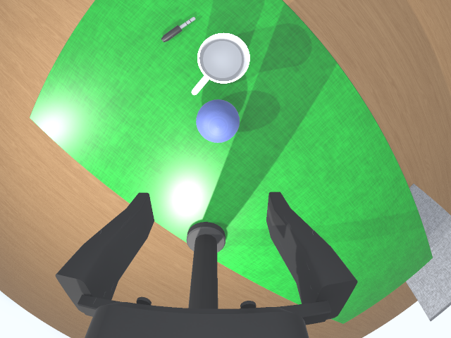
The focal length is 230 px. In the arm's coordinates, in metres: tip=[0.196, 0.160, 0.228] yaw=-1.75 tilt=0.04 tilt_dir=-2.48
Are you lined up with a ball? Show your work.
Ball: at (218, 121)
Spot straight below the gripper: (213, 120)
Gap right in the picture ~ 0.006 m
Gap up in the picture ~ -0.001 m
Picture right, in the arm's axes = (cos(yaw), sin(yaw)) = (cos(-1.75), sin(-1.75)) = (-0.178, -0.984)
Picture up, in the arm's axes = (-sin(yaw), cos(yaw)) = (0.984, -0.178)
Move = gap right * picture right + gap up * picture up = 0.006 * (-0.178, -0.984) + (-0.001) * (0.984, -0.178) = (-0.002, -0.006) m
Target = tip + move = (0.196, 0.160) + (-0.002, -0.006) = (0.194, 0.154) m
Length of the move = sqrt((-0.002)**2 + (-0.006)**2) = 0.006 m
Lined up (within 0.02 m)? 0.006 < 0.02, so yes
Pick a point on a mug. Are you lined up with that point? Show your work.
Mug: at (222, 60)
Spot straight below the gripper: (213, 120)
Gap right in the picture ~ 0.015 m
Gap up in the picture ~ 0.091 m
Picture right, in the arm's axes = (cos(yaw), sin(yaw)) = (cos(-1.75), sin(-1.75)) = (-0.178, -0.984)
Picture up, in the arm's axes = (-sin(yaw), cos(yaw)) = (0.984, -0.178)
Move = gap right * picture right + gap up * picture up = 0.015 * (-0.178, -0.984) + 0.091 * (0.984, -0.178) = (0.087, -0.031) m
Target = tip + move = (0.196, 0.160) + (0.087, -0.031) = (0.283, 0.129) m
Length of the move = sqrt(0.087**2 + (-0.031)**2) = 0.092 m
Lined up (within 0.02 m)? 0.092 >= 0.02, so no
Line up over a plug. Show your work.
Plug: at (176, 30)
Spot straight below the gripper: (213, 120)
Gap right in the picture ~ -0.060 m
Gap up in the picture ~ 0.146 m
Picture right, in the arm's axes = (cos(yaw), sin(yaw)) = (cos(-1.75), sin(-1.75)) = (-0.178, -0.984)
Picture up, in the arm's axes = (-sin(yaw), cos(yaw)) = (0.984, -0.178)
Move = gap right * picture right + gap up * picture up = -0.060 * (-0.178, -0.984) + 0.146 * (0.984, -0.178) = (0.154, 0.033) m
Target = tip + move = (0.196, 0.160) + (0.154, 0.033) = (0.350, 0.193) m
Length of the move = sqrt(0.154**2 + 0.033**2) = 0.157 m
Already lined up (within 0.02 m)? 0.157 >= 0.02, so no
